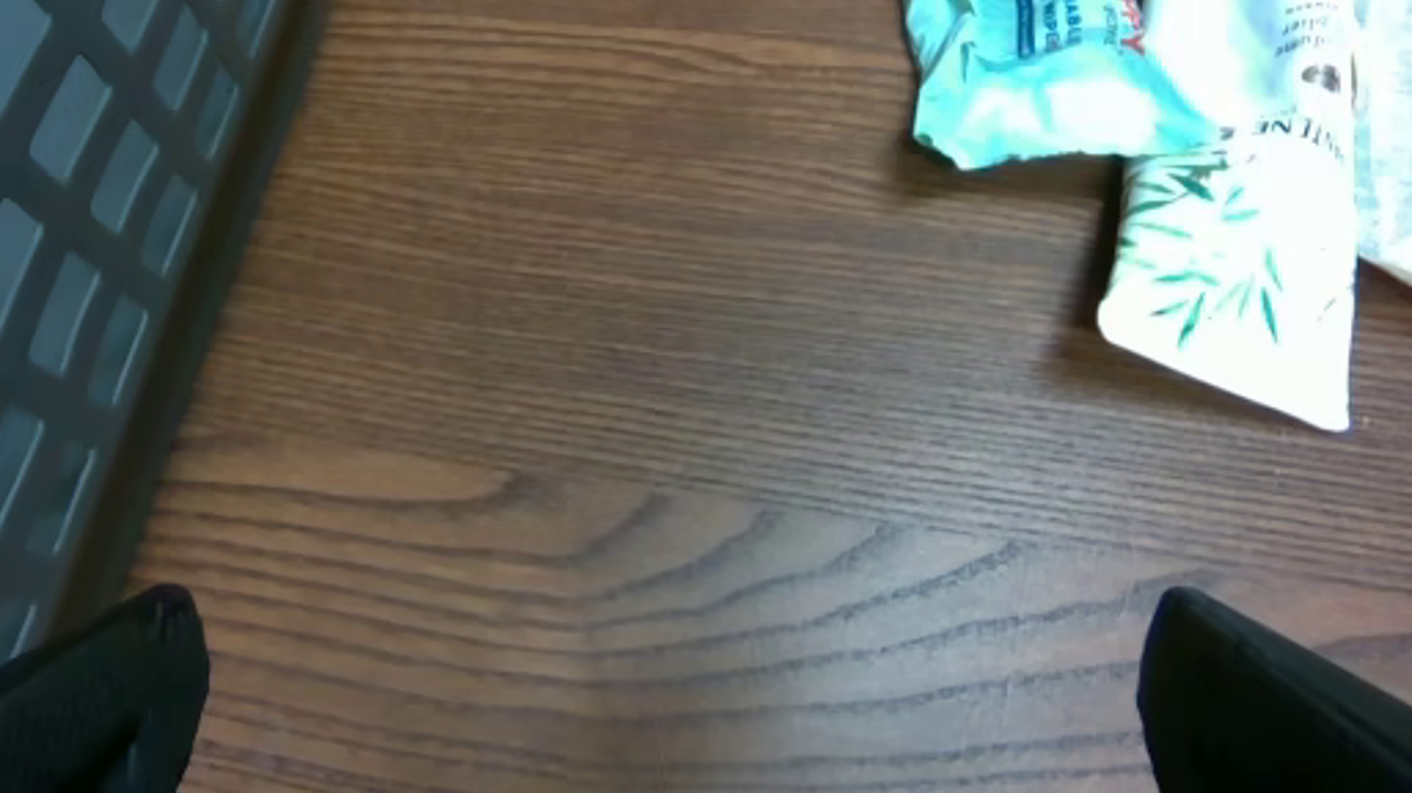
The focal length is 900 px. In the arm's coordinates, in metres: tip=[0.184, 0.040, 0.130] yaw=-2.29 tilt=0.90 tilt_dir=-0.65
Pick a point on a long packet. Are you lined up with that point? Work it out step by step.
Long packet: at (1226, 304)
Where the gripper would land if lowered straight down: (697, 695)
Error right in the image ≈ 0.137 m
Error up in the image ≈ 0.092 m
Image right, in the arm's axes = (cos(yaw), sin(yaw)) = (cos(-2.29), sin(-2.29)) = (-0.659, -0.752)
Image up, in the arm's axes = (-sin(yaw), cos(yaw)) = (0.752, -0.659)
Move = error right × image right + error up × image up = 0.137 × (-0.659, -0.752) + 0.092 × (0.752, -0.659) = (-0.021, -0.164) m
New position = tip + move = (0.184, 0.040) + (-0.021, -0.164) = (0.163, -0.124) m
Length of the move = √((-0.021)² + (-0.164)²) = 0.165 m
Lined up (within 0.02 m)? 0.165 ≥ 0.02, so no
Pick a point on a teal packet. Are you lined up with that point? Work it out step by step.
Teal packet: at (1044, 86)
Where the gripper would land if lowered straight down: (697, 695)
Error right in the image ≈ 0.100 m
Error up in the image ≈ 0.158 m
Image right, in the arm's axes = (cos(yaw), sin(yaw)) = (cos(-2.29), sin(-2.29)) = (-0.659, -0.752)
Image up, in the arm's axes = (-sin(yaw), cos(yaw)) = (0.752, -0.659)
Move = error right × image right + error up × image up = 0.100 × (-0.659, -0.752) + 0.158 × (0.752, -0.659) = (0.053, -0.179) m
New position = tip + move = (0.184, 0.040) + (0.053, -0.179) = (0.237, -0.139) m
Length of the move = √(0.053² + (-0.179)²) = 0.187 m
Lined up (within 0.02 m)? 0.187 ≥ 0.02, so no
